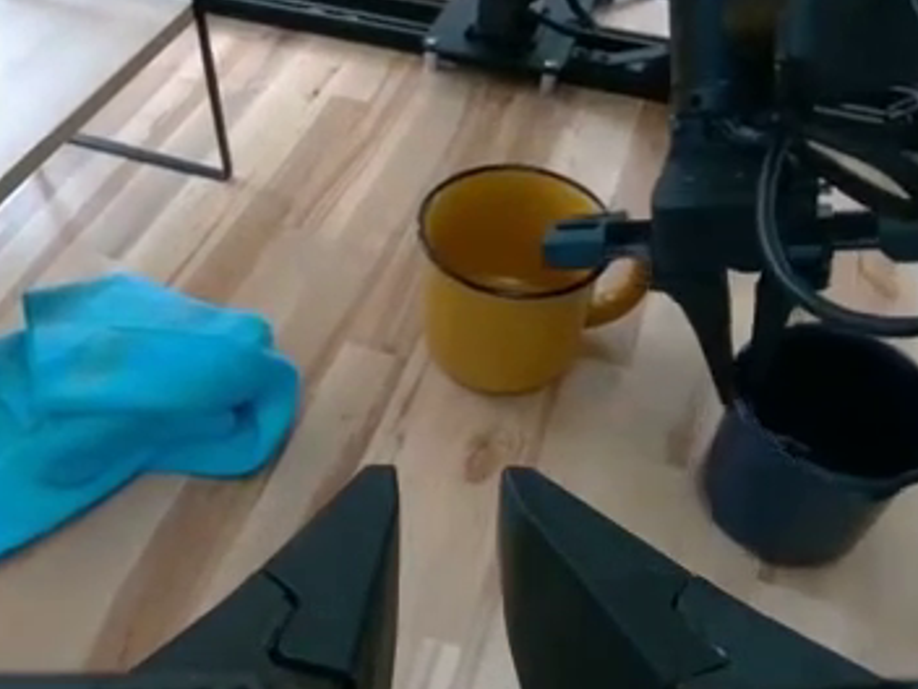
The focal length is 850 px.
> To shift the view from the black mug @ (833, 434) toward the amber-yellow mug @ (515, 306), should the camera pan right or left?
left
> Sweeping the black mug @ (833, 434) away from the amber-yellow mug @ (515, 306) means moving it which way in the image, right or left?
right
